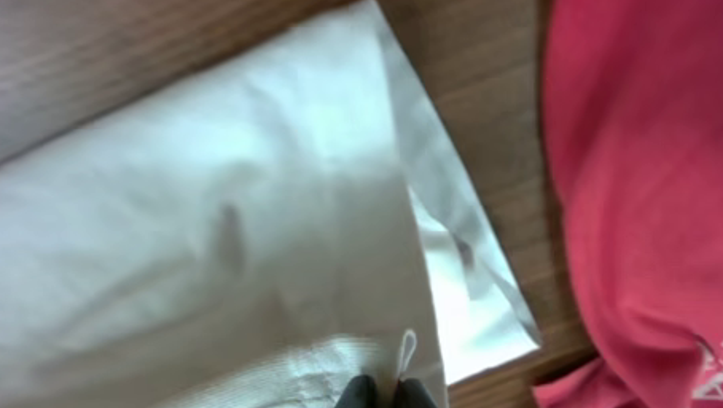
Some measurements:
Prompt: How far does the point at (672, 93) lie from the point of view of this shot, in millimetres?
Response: The camera is 159 mm from the point at (672, 93).

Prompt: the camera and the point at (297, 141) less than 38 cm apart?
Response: yes

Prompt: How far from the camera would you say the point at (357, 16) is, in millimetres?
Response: It's about 154 mm away.

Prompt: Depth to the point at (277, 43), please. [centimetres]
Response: Maybe 15.8 cm.

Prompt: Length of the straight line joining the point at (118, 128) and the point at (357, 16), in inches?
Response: Straight line: 3.3 in.

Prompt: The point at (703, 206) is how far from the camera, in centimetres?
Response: Approximately 17.8 cm.

